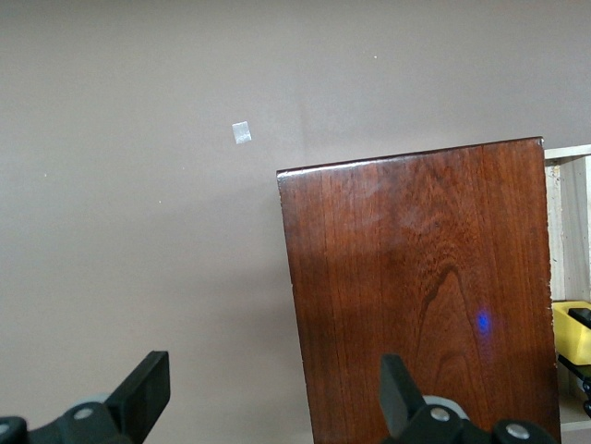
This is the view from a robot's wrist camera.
[request] I want to know how far the surface at (366, 56) is from the camera.
[reply] 20.6 inches
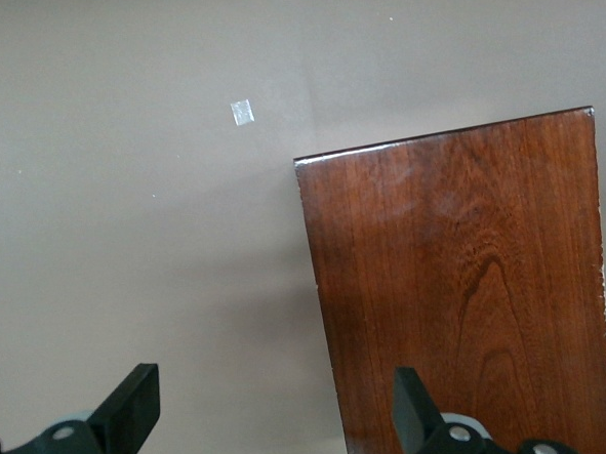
[request] I want to know how far the surface at (187, 425) is from the camera.
[reply] 23.2 inches
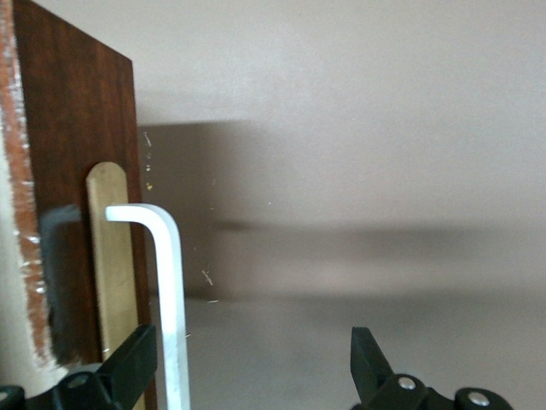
[request] I want to know how far the surface at (318, 327) is from the camera.
[reply] 12.3 inches
